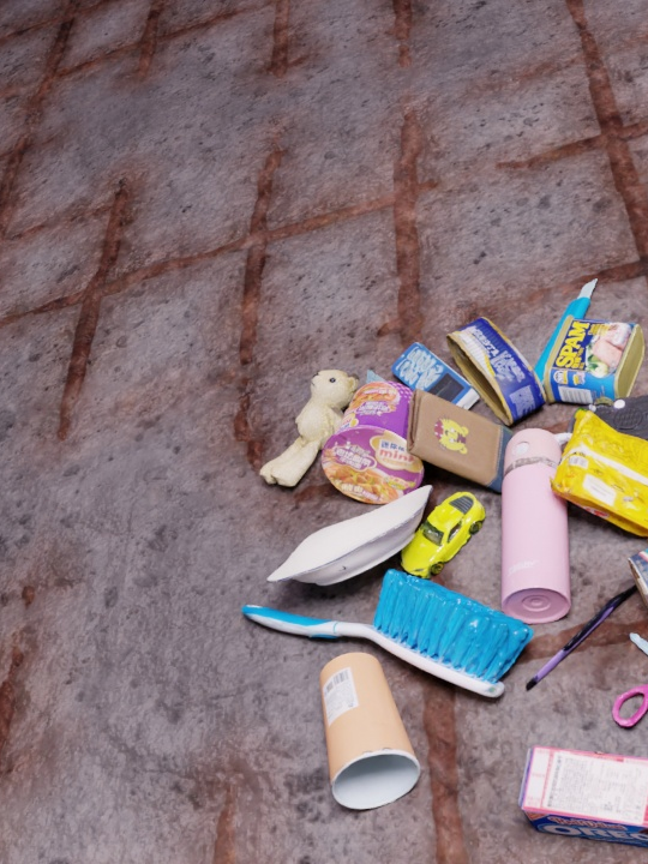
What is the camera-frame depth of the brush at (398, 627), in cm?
105.9
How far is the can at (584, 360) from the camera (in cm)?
120.1
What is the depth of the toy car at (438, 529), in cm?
112.6
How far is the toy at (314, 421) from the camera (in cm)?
125.8
